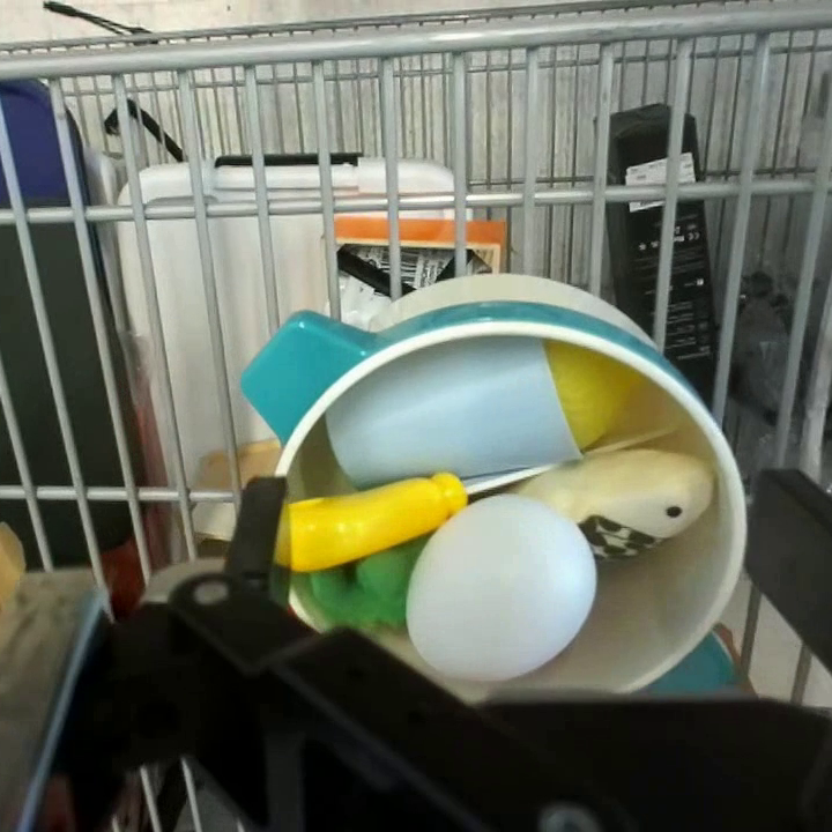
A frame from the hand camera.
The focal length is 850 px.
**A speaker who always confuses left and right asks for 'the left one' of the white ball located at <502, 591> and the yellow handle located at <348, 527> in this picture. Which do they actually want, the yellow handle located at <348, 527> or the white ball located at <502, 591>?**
the white ball

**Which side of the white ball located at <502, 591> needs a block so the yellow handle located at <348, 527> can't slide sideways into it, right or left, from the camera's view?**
left

